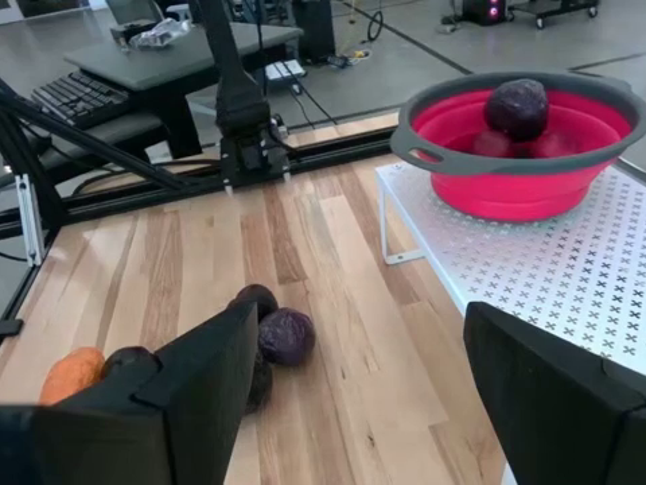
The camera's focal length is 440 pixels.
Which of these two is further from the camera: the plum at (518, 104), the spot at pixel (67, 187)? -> the spot at pixel (67, 187)
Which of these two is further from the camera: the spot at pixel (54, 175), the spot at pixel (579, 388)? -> the spot at pixel (54, 175)
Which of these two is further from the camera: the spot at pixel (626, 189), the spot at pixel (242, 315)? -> the spot at pixel (626, 189)
